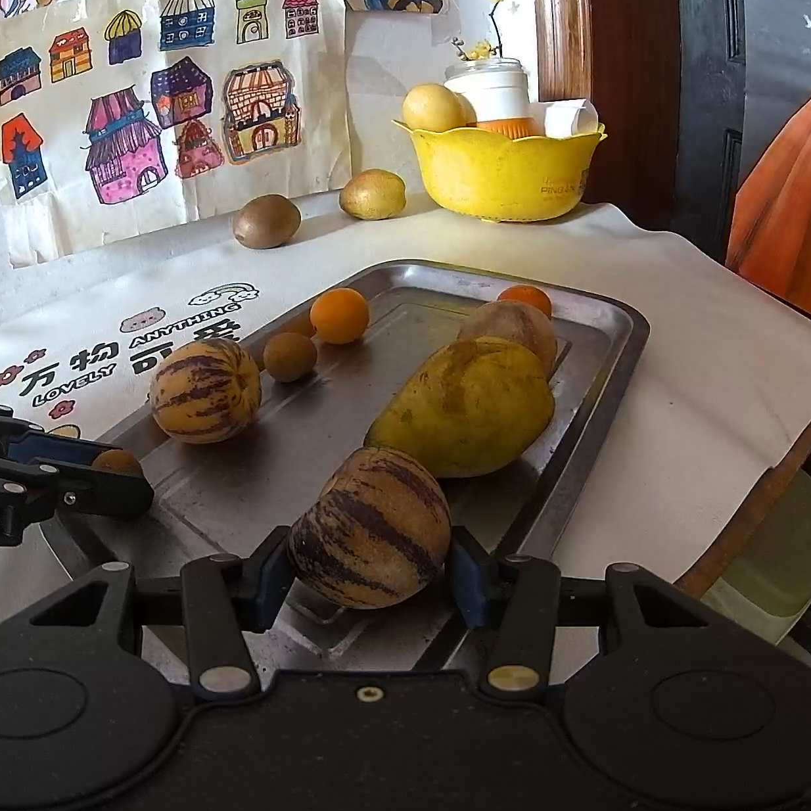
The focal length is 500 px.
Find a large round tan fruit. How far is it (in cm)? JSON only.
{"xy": [373, 537], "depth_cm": 11.6}
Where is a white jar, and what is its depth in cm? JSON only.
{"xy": [494, 86], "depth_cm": 37.2}
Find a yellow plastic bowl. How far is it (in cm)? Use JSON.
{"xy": [490, 175], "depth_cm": 39.7}
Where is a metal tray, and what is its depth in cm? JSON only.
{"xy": [224, 495], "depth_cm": 20.9}
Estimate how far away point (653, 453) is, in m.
0.196
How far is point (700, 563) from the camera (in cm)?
15.6
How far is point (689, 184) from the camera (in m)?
0.547
